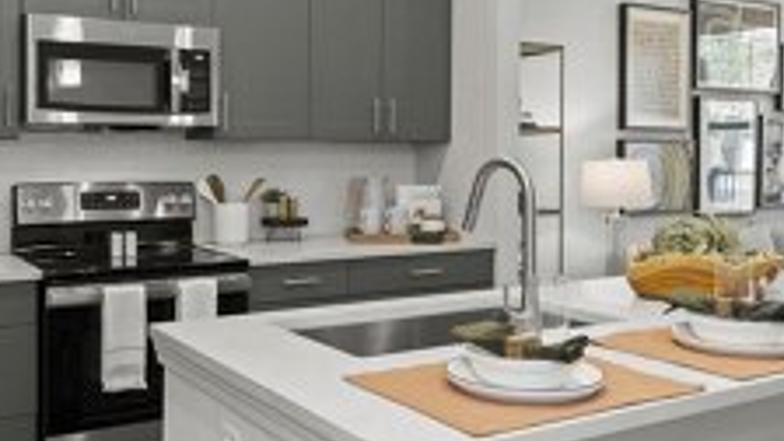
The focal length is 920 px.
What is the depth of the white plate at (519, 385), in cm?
147.7
